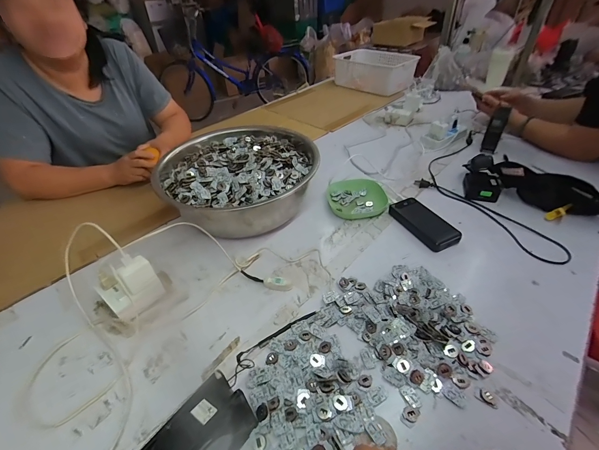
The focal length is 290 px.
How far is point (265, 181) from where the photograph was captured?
1.990 ft

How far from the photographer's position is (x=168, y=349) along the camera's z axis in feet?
1.584

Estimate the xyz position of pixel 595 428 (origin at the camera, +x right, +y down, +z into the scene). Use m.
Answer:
(0.632, 0.433, 0.617)

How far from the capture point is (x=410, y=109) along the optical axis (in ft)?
3.579

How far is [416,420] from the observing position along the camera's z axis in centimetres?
38.3

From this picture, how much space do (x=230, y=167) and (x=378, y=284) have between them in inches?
15.55

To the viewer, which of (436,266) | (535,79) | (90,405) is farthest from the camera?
(535,79)

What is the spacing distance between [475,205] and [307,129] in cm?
68.3

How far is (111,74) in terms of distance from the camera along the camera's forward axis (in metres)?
0.928

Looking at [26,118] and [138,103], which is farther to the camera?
[138,103]

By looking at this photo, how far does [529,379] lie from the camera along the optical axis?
1.363 ft

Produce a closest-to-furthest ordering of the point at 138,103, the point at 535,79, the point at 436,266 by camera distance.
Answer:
the point at 436,266 < the point at 138,103 < the point at 535,79

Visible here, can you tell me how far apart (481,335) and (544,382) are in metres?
0.090

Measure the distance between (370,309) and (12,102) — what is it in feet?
3.373

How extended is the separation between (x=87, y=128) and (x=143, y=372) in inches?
31.03

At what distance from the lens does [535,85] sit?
1545 millimetres

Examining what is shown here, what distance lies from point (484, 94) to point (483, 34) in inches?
31.95

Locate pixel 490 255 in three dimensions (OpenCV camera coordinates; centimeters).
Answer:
(40.0, 6.4, 60.5)

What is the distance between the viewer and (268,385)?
0.416m

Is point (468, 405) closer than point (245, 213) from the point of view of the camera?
Yes

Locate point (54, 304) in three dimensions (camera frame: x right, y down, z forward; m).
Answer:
(-0.476, 0.154, 0.565)

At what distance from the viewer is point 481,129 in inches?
38.57

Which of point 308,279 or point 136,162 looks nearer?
point 308,279
